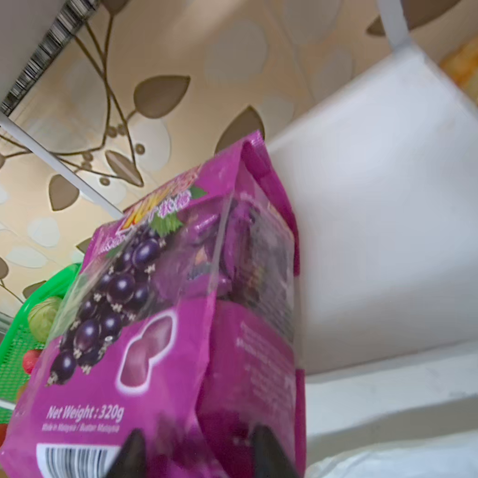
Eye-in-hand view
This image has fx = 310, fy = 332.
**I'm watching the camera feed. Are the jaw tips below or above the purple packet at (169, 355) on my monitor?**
below

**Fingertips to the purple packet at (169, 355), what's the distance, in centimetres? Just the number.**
3

